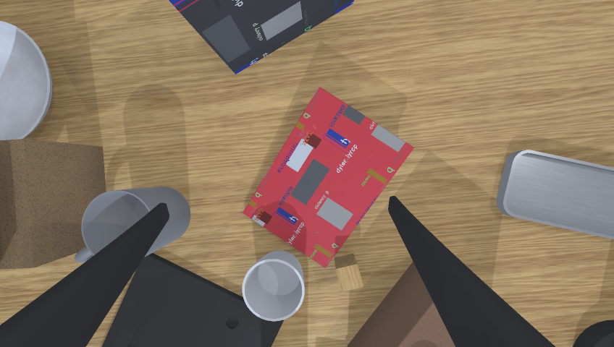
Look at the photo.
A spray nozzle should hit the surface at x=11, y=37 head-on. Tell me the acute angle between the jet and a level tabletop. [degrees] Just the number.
48
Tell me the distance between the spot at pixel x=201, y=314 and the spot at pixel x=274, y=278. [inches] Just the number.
3.7
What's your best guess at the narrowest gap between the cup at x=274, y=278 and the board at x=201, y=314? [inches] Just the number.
0.7
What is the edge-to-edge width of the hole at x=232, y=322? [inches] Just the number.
0.6
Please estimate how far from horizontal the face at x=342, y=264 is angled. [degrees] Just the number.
89
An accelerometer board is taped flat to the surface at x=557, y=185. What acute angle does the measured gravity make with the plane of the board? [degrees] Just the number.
90
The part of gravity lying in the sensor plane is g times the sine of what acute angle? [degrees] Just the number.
3
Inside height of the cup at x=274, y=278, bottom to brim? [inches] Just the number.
1.6
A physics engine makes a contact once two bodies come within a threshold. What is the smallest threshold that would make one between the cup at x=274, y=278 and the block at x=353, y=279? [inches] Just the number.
1.4
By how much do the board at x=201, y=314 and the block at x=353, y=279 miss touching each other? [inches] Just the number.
3.1
